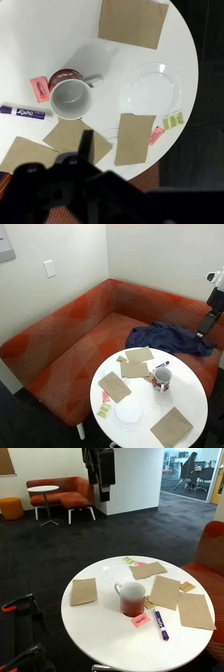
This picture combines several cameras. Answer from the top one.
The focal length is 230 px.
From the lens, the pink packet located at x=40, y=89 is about 539 millimeters away.
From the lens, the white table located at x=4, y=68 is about 502 millimeters away.
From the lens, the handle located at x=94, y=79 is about 537 millimeters away.
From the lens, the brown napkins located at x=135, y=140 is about 687 millimeters away.
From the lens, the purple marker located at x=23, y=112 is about 544 millimeters away.
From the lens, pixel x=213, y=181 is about 2004 millimeters away.
